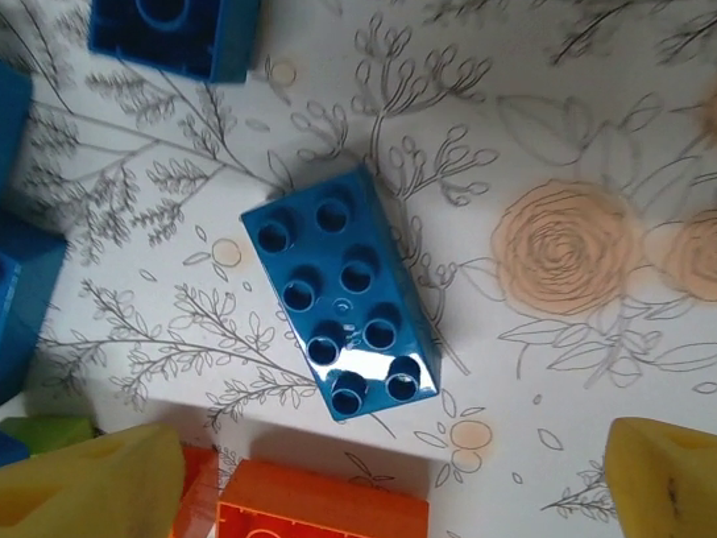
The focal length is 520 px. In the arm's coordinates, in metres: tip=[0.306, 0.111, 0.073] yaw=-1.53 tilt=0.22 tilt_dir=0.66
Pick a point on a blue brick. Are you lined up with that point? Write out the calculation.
Blue brick: at (344, 288)
Going straight down, the gripper lands at: (412, 344)
Gap right in the image ≈ -0.016 m
Gap up in the image ≈ 0.017 m
Image right, in the arm's axes = (cos(yaw), sin(yaw)) = (cos(-1.53), sin(-1.53)) = (0.041, -0.999)
Image up, in the arm's axes = (-sin(yaw), cos(yaw)) = (0.999, 0.041)
Move = gap right * image right + gap up * image up = -0.016 * (0.041, -0.999) + 0.017 * (0.999, 0.041) = (0.016, 0.017) m
Target = tip + move = (0.306, 0.111) + (0.016, 0.017) = (0.322, 0.128) m
Length of the move = sqrt(0.016^2 + 0.017^2) = 0.023 m
Lined up (within 0.02 m)? 0.023 >= 0.02, so no
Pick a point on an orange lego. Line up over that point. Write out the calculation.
Orange lego: at (282, 516)
Going straight down, the gripper lands at: (412, 344)
Gap right in the image ≈ -0.038 m
Gap up in the image ≈ -0.055 m
Image right, in the arm's axes = (cos(yaw), sin(yaw)) = (cos(-1.53), sin(-1.53)) = (0.041, -0.999)
Image up, in the arm's axes = (-sin(yaw), cos(yaw)) = (0.999, 0.041)
Move = gap right * image right + gap up * image up = -0.038 * (0.041, -0.999) + (-0.055) * (0.999, 0.041) = (-0.057, 0.036) m
Target = tip + move = (0.306, 0.111) + (-0.057, 0.036) = (0.249, 0.147) m
Length of the move = sqrt((-0.057)^2 + 0.036^2) = 0.067 m
Lined up already (within 0.02 m)? 0.067 >= 0.02, so no
